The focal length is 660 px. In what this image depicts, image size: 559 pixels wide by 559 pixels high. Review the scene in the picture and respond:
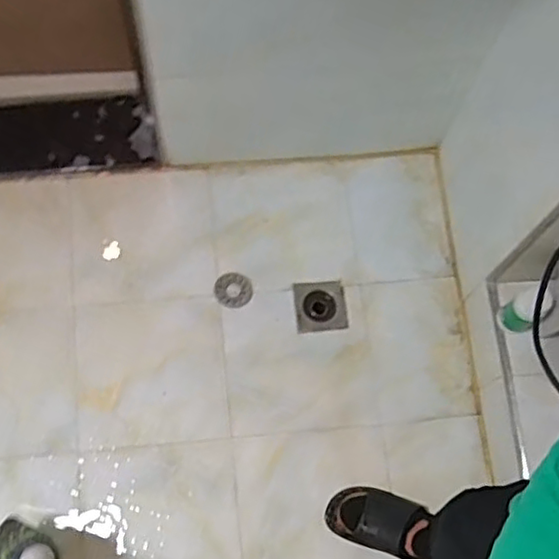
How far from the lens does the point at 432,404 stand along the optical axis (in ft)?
4.242

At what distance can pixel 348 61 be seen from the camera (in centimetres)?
126.0

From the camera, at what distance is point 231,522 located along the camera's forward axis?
118.0 centimetres

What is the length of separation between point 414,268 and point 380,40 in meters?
0.446

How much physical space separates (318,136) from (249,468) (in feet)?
2.286

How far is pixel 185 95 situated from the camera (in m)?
1.274

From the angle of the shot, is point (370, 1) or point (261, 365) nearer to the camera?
point (370, 1)

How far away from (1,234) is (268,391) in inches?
25.05

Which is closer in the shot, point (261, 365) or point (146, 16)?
point (146, 16)

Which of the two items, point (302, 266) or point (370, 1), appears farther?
point (302, 266)

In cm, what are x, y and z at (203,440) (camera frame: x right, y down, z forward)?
(-14.8, 31.4, 124.1)

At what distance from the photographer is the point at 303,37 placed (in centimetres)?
119.2

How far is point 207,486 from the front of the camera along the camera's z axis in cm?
120.6

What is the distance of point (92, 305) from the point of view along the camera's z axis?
129.7 cm

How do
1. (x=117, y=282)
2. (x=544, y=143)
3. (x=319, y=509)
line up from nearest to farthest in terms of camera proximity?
(x=544, y=143)
(x=319, y=509)
(x=117, y=282)

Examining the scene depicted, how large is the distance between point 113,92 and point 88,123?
0.109 meters

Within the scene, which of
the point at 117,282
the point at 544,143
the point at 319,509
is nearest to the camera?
the point at 544,143

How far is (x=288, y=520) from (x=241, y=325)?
0.396 m

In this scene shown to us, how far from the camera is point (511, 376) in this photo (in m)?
1.188

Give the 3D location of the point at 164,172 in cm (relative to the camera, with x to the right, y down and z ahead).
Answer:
(-24.5, -22.0, 143.3)

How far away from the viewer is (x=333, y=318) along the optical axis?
4.462 feet

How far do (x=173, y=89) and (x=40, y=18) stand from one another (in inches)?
18.22

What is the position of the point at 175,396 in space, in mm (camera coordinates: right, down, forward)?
(-204, 231, 1262)
